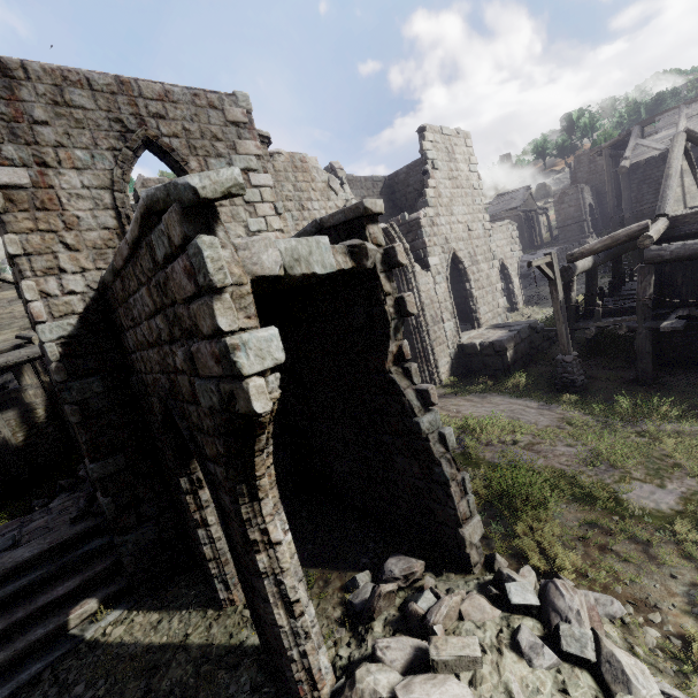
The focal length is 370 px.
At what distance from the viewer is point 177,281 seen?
12.4 feet

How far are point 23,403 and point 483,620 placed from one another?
18.6m

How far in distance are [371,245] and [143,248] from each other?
3221 millimetres

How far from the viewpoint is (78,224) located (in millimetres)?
7547

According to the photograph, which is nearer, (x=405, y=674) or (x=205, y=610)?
(x=405, y=674)

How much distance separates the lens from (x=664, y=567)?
593 centimetres

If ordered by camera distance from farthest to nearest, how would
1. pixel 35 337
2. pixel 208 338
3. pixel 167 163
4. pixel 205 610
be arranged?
1. pixel 35 337
2. pixel 167 163
3. pixel 205 610
4. pixel 208 338

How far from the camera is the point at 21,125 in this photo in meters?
7.05

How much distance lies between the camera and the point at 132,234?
453 centimetres

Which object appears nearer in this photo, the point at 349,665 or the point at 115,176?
the point at 349,665

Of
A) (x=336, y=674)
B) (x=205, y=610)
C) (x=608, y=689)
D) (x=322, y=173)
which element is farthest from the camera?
(x=322, y=173)

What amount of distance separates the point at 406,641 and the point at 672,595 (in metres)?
4.08

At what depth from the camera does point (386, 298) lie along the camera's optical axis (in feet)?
20.4

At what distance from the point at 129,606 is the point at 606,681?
8.44 m

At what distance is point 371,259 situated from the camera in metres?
5.92

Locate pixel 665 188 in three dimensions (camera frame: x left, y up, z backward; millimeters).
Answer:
(-11664, 5962, -13237)

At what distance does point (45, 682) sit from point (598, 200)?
2191 inches

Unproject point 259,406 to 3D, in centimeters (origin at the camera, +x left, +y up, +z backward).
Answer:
(81, -51, -336)

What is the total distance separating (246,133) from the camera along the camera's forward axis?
998 cm

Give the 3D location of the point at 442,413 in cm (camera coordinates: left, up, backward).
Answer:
(-317, -216, -1249)

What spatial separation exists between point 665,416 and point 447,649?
27.5 feet

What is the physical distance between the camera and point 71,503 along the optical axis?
434 inches

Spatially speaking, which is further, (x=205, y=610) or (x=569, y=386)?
(x=569, y=386)
